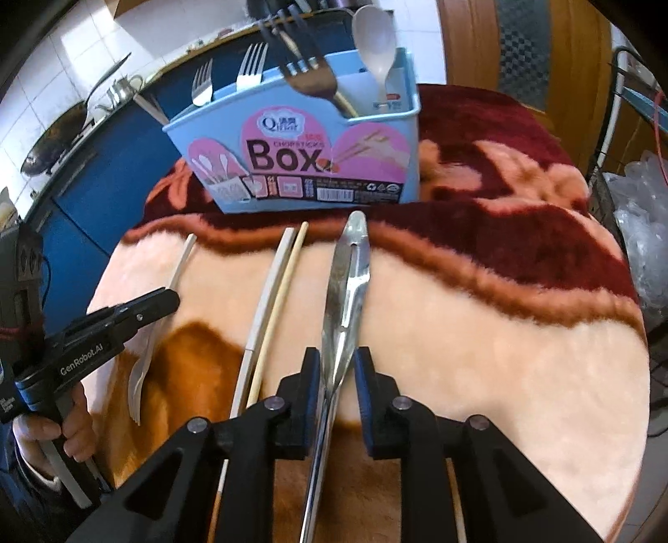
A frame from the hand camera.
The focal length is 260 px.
The picture puts the spot at pixel (540, 323) at a depth of 10.7 cm.
The spot at pixel (275, 377) sits 13.0 cm from the camera.
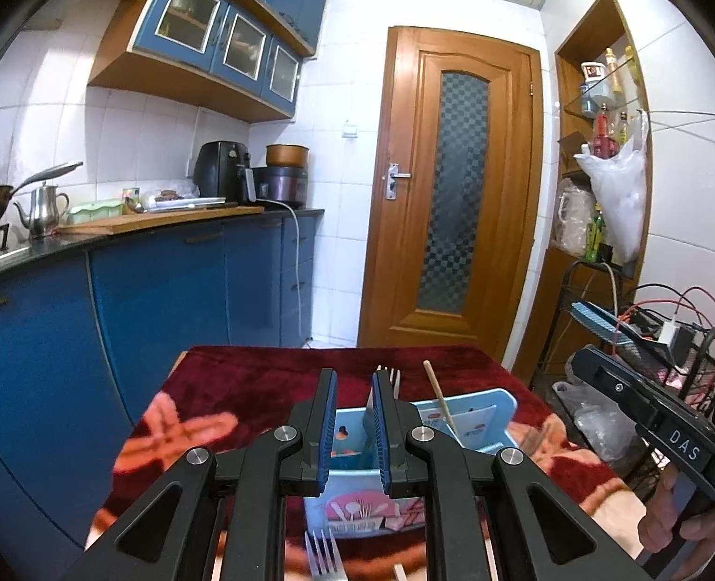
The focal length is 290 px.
The picture puts the spot at pixel (473, 395) at a depth of 23.2 cm.
The spot at pixel (368, 419) sits 20.8 cm from the camera.
